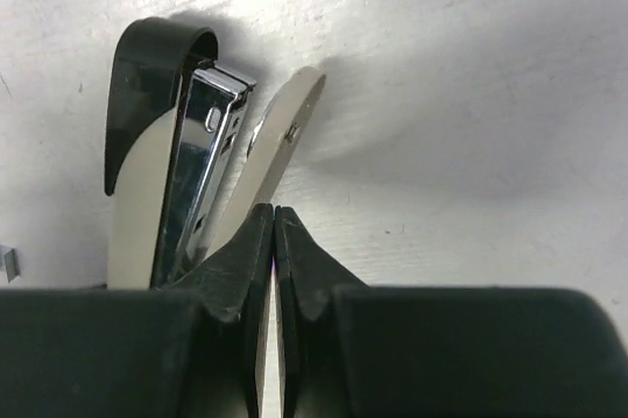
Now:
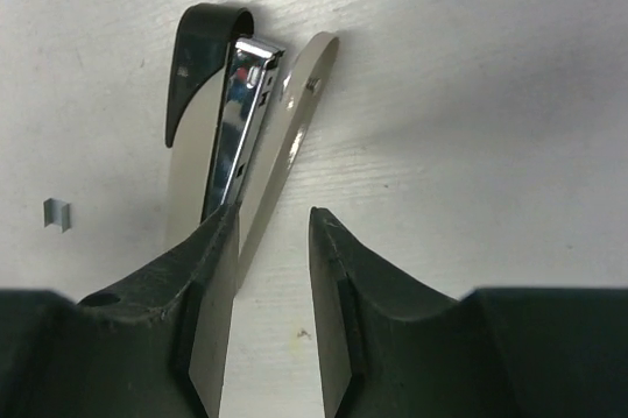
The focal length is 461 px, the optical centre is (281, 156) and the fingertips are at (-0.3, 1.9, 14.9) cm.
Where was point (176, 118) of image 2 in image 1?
[117, 162]
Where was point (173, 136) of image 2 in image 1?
[113, 184]
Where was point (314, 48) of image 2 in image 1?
[294, 90]
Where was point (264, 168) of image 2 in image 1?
[232, 223]
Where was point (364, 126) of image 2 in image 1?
[355, 165]
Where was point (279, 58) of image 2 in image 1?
[247, 95]
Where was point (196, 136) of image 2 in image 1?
[143, 184]
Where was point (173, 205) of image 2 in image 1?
[118, 259]
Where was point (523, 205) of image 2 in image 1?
[556, 253]
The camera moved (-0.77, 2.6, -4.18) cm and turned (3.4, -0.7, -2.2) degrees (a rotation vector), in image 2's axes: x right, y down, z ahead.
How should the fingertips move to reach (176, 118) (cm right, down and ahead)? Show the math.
Same point in image 1: (117, 162)
Lens distortion: small
With the camera's turn undone = (117, 162) rotated by (-3.4, 0.7, 2.2) degrees = (122, 183)
Parallax in y = 183 - 118 = 65 px
Pixels from centre = 183 - 156 = 27 px
Depth = (focal length × move down - pixels from centre × move ahead) / parallax = (461 × 2.6 - 27 × (-4.18)) / 65 = (1198.6 - (-112.86)) / 65 = 1311.46 / 65 = 20.2 cm
Right of the camera = (x - centre x) × depth / focal length = (176 - 281) × 20.2 / 461 = -4.6 cm
Down from the camera = (y - centre y) × depth / focal length = (118 - 156) × 20.2 / 461 = -1.7 cm
From the fingertips = (right, down, depth) - fingertips = (-4.6, -1.7, 20.2) - (-0.3, 1.9, 14.9) = (-4.3, -3.6, 5.3) cm
If I closed now, would that point be between the fingertips? no
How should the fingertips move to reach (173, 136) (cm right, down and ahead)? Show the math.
Same point in image 1: (113, 184)
Lens distortion: small
With the camera's turn undone = (113, 184) rotated by (-3.4, 0.7, 2.2) degrees = (117, 205)
Parallax in y = 205 - 136 = 69 px
Pixels from centre = 205 - 156 = 49 px
Depth = (focal length × move down - pixels from centre × move ahead) / parallax = (461 × 2.6 - 49 × (-4.18)) / 69 = (1198.6 - (-204.82)) / 69 = 1403.42 / 69 = 20.3 cm
Right of the camera = (x - centre x) × depth / focal length = (173 - 281) × 20.3 / 461 = -4.8 cm
Down from the camera = (y - centre y) × depth / focal length = (136 - 156) × 20.3 / 461 = -0.9 cm
From the fingertips = (right, down, depth) - fingertips = (-4.8, -0.9, 20.3) - (-0.3, 1.9, 14.9) = (-4.5, -2.8, 5.4) cm
If I closed now, would that point be between the fingertips? no
